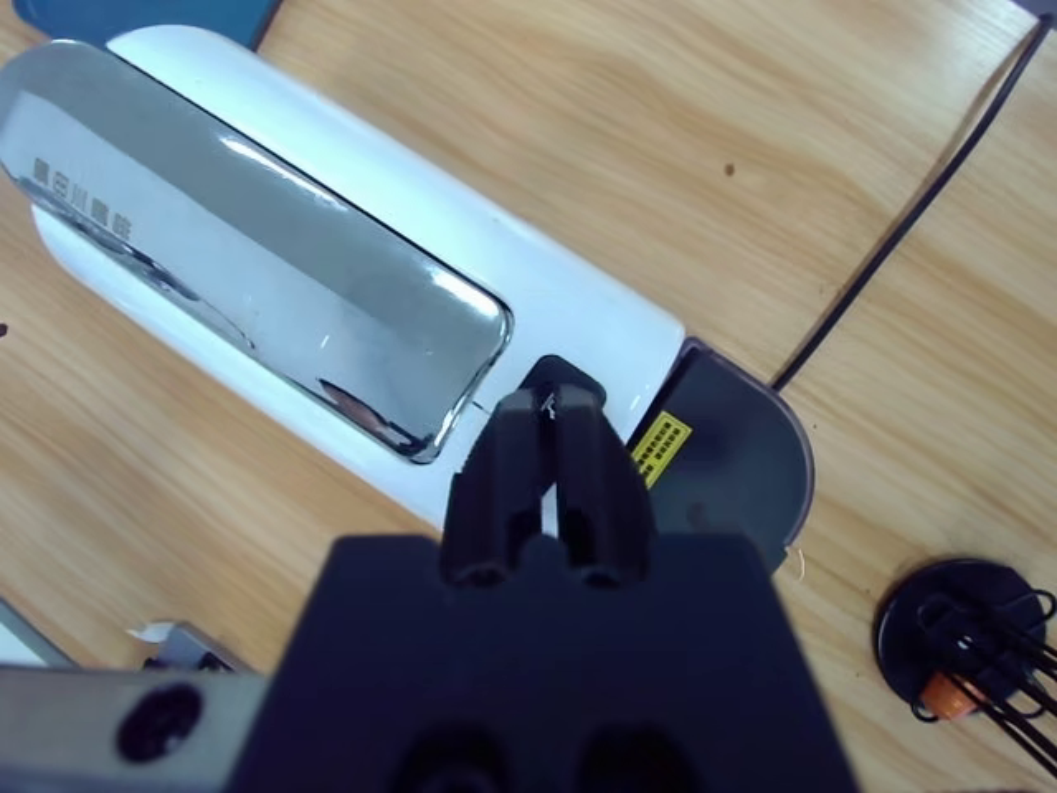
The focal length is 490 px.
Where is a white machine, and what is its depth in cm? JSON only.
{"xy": [360, 296], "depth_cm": 12.6}
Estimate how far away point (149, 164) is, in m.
0.129
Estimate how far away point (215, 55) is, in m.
0.144
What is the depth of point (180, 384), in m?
0.379
